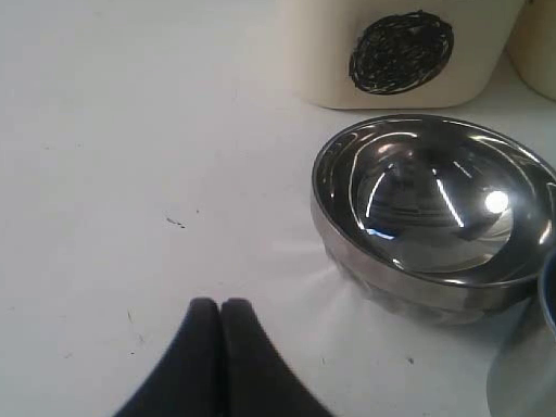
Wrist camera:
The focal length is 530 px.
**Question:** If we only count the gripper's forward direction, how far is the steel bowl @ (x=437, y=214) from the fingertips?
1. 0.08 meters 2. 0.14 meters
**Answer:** 2

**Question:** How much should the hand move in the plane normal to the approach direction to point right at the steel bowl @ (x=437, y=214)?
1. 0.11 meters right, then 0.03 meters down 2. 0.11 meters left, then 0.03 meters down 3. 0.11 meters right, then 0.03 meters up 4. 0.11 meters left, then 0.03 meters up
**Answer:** 1

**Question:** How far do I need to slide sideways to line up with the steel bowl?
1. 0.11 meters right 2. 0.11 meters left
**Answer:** 1

